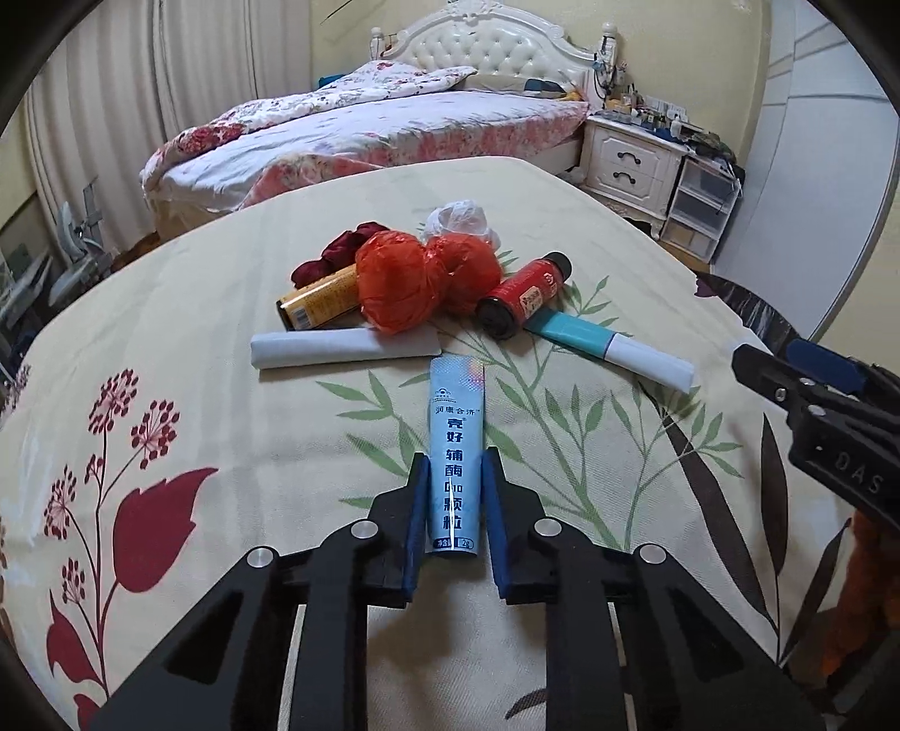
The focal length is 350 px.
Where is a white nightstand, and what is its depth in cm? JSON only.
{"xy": [629, 168], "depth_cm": 134.3}
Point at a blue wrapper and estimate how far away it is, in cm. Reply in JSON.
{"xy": [457, 379], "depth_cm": 14.5}
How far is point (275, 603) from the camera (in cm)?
5.5
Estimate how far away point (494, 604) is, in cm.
9.6
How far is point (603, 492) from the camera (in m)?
0.121
